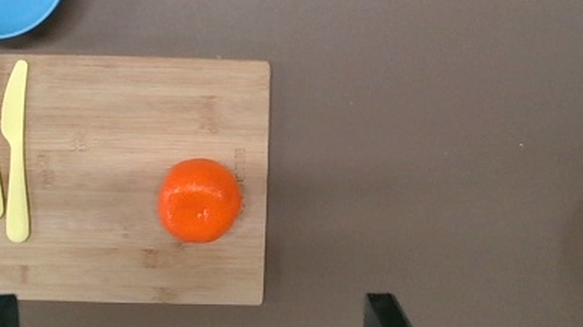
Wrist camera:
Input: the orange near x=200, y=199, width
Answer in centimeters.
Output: 7.3 cm
